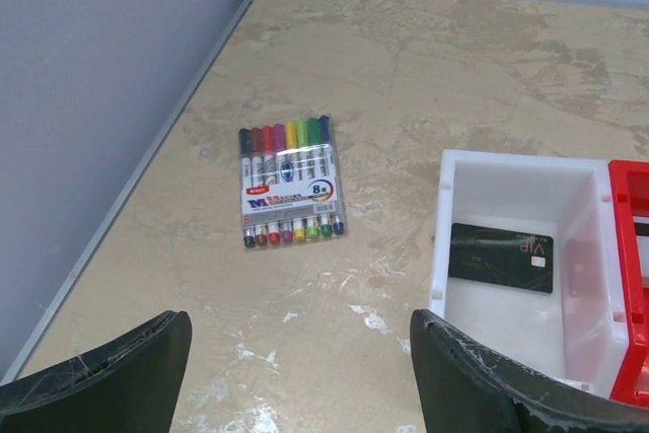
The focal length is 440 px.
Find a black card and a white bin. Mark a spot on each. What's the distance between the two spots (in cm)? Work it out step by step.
Black card: pixel (503, 258), depth ≈ 37.3 cm
White bin: pixel (521, 193), depth ≈ 35.7 cm
Difference across the image ≈ 5.4 cm
Depth difference = 37.3 − 35.7 = 1.6 cm
Straight-line distance = √(difference across the image² + depth difference²) = √(5.4² + 1.6²) = 5.6 cm
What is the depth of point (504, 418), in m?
0.075
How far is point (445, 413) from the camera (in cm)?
10.8
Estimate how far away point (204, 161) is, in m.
0.475
